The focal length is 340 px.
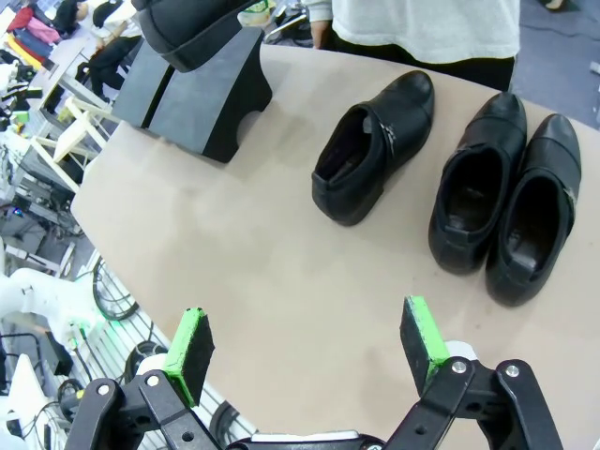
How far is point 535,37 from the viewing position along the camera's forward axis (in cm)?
129.1

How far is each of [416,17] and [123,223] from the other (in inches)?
27.53

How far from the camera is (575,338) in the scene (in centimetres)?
27.1

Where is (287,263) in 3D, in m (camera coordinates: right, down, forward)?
(-0.006, 0.047, 0.528)

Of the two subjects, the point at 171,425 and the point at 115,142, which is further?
the point at 115,142

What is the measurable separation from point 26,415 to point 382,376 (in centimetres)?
127.0

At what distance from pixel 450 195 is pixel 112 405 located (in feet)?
1.202

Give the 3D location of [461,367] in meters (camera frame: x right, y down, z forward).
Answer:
(0.048, 0.038, 0.084)

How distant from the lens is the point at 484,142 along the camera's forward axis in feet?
1.016

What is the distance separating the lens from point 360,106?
41.0 cm

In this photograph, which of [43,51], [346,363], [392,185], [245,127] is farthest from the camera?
[43,51]

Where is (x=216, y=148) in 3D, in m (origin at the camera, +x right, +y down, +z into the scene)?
(-0.125, -0.141, 0.547)

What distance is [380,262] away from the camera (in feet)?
1.479

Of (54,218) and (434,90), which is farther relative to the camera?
(54,218)

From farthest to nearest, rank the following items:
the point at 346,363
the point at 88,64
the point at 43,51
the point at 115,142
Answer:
the point at 43,51, the point at 88,64, the point at 115,142, the point at 346,363

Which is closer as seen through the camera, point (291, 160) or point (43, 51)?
point (291, 160)

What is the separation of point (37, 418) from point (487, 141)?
1368mm

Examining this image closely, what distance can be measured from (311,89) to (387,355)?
0.458 m

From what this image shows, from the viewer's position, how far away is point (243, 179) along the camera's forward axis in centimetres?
60.0

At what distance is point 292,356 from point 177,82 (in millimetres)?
528

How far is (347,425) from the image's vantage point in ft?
1.235

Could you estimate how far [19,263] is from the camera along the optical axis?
2549 millimetres

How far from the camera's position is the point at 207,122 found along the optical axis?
524 millimetres
